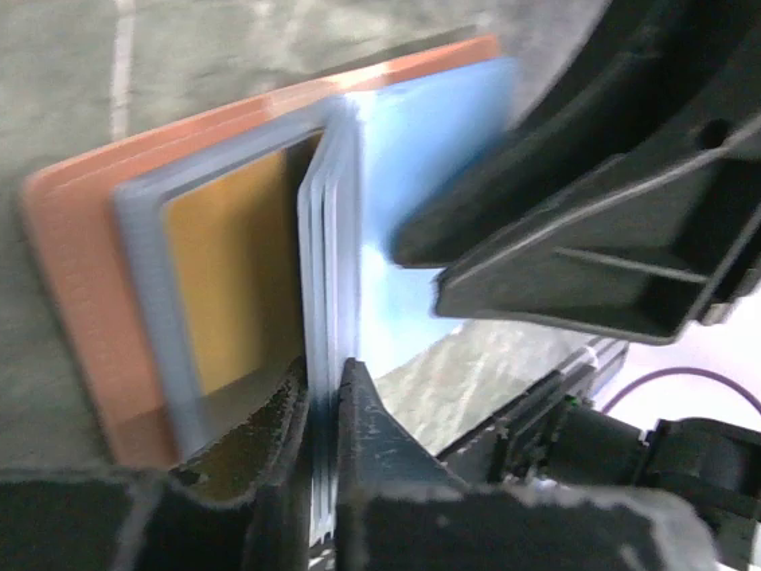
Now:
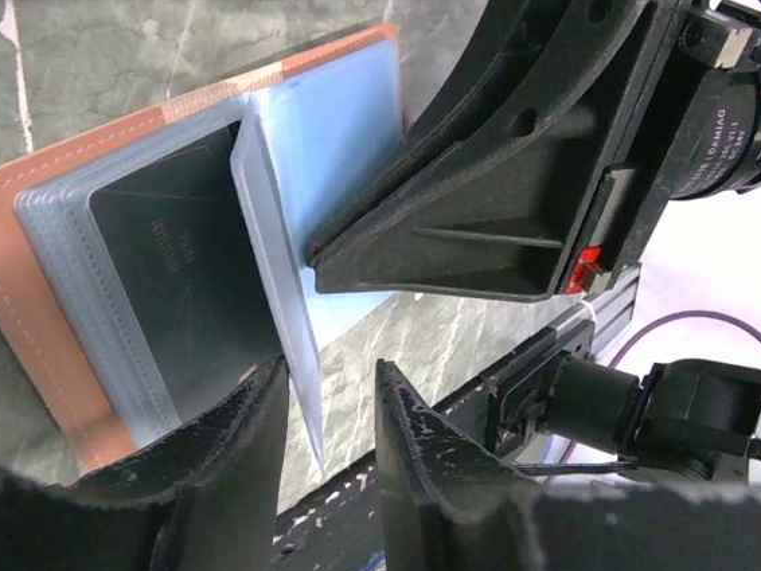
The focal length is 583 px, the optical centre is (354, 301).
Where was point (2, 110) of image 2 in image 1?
[97, 82]
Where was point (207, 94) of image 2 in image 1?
[308, 91]
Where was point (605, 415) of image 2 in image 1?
[608, 466]
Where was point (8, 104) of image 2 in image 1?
[105, 75]
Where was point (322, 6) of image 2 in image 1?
[423, 13]
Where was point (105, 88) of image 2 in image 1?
[208, 70]
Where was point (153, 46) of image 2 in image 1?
[263, 31]
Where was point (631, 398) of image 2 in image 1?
[635, 451]
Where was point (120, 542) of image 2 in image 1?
on the gripper
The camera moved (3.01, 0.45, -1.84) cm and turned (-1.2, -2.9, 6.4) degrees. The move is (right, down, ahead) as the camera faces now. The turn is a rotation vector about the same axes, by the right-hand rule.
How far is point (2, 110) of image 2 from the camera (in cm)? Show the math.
In image 1: (97, 82)
Lens distortion: small
Corrected for the turn = (97, 82) rotated by (1.2, 2.9, -6.4) degrees = (107, 101)
Shift in x = 107 - 2 = 105 px
Pixels from centre = 107 - 354 = -247 px
Depth = (focal length · move right - pixels from centre · move ahead) / shift = (583 · 3.01 - (-247) · (-1.84)) / 105 = (1754.83 - 454.48) / 105 = 1300.35 / 105 = 12.4 cm
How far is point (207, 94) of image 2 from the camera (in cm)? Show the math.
In image 1: (308, 91)
Lens distortion: small
Corrected for the turn = (308, 91) rotated by (1.2, 2.9, -6.4) degrees = (313, 83)
Shift in x = 313 - 207 = 106 px
Pixels from centre = 313 - 354 = -41 px
Depth = (focal length · move right - pixels from centre · move ahead) / shift = (583 · 3.01 - (-41) · (-1.84)) / 106 = (1754.83 - 75.44) / 106 = 1679.39 / 106 = 15.8 cm
